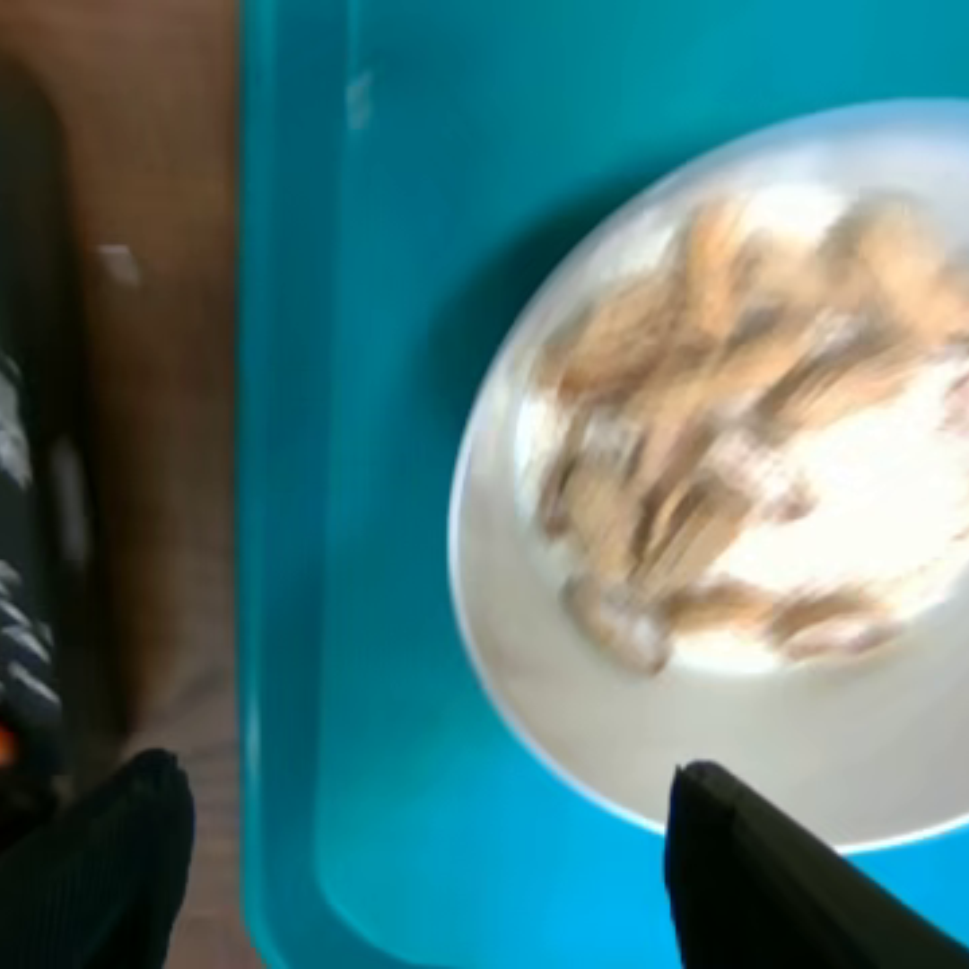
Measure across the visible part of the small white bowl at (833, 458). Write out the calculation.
Real size ≈ 14.3 cm
Edge pixels: (866, 106), (866, 849)
Apparent size = 849 - 106 = 743 px
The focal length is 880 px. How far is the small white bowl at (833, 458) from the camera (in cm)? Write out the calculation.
Distance from the camera = focal length × real size / apparent size = 880 × 14.3 / 743 = 16.9 cm
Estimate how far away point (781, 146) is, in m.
0.152
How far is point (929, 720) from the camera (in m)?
0.178
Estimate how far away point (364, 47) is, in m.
0.154
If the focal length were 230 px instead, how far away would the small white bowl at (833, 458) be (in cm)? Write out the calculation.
Distance from the camera = focal length × real size / apparent size = 230 × 14.3 / 743 = 4.4 cm
